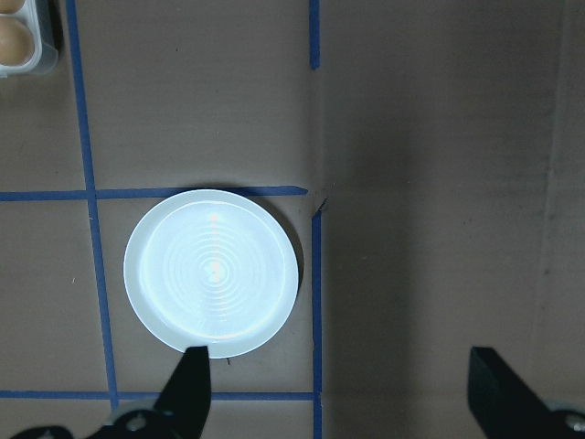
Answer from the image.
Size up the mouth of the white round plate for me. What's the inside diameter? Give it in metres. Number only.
0.169
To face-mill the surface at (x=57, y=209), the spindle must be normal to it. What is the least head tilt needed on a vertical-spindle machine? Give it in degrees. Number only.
0
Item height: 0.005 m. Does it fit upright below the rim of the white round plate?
Yes
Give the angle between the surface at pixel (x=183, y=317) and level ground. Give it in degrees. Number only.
3
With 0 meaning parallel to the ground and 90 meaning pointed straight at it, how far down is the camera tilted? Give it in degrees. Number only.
79
